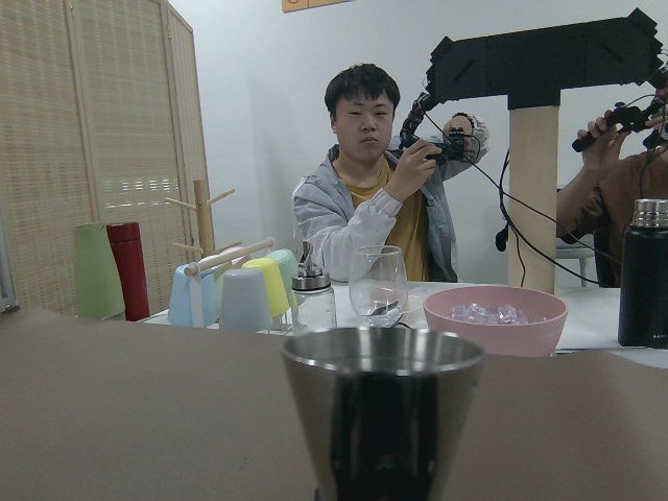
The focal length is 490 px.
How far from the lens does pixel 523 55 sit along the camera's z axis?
3.177 ft

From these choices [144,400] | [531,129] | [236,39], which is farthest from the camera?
[236,39]

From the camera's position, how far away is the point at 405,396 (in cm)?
17.2

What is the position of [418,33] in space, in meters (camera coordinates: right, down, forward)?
(0.388, -1.020, 2.255)

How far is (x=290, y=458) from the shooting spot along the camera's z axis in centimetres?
34.5

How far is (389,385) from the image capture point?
171 millimetres

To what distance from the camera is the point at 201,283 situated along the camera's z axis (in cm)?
71.3

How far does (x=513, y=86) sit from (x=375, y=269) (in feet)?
1.986

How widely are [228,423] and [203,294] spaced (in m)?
0.341

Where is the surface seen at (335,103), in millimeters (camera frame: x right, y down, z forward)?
(3, -384, 1248)

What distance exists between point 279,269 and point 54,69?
3.582 feet

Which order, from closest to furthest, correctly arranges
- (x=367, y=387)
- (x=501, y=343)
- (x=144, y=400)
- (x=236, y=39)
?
(x=367, y=387)
(x=144, y=400)
(x=501, y=343)
(x=236, y=39)

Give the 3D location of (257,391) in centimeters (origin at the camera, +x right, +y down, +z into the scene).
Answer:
(-7.2, 12.9, 45.0)

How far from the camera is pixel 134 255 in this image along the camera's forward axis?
840mm

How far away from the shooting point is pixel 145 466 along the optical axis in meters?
0.346

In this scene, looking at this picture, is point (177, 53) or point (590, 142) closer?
point (590, 142)

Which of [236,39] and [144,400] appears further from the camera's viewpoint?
[236,39]

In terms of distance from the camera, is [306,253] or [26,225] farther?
[26,225]

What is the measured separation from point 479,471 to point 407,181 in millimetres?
868

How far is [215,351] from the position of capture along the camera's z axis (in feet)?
1.825

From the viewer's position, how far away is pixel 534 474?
0.311 metres

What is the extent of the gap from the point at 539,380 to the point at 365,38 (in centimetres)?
221.2

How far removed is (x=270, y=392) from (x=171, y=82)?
1683mm
